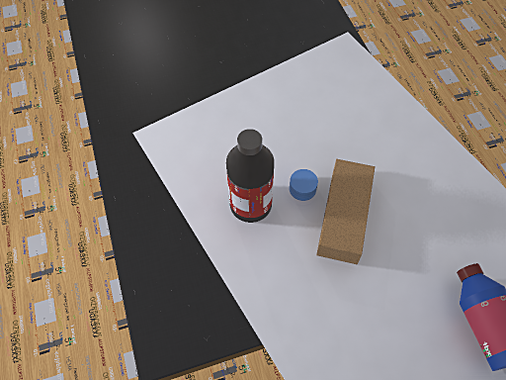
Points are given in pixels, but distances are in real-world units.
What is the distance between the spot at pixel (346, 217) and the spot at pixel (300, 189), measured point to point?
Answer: 79 millimeters.
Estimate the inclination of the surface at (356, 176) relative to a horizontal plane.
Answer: 0°.
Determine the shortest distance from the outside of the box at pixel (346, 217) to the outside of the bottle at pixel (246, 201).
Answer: 77 millimeters.
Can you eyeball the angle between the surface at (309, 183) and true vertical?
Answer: 89°.
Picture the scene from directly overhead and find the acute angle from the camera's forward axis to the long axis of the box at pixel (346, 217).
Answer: 14°.
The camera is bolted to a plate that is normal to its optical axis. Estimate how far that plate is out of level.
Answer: 30°.
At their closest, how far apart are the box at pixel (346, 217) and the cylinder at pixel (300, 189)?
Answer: 19 millimeters.
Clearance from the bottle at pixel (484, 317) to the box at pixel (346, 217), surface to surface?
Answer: 125 millimeters.
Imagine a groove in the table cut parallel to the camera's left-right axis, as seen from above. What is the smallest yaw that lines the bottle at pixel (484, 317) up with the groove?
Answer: 75°.
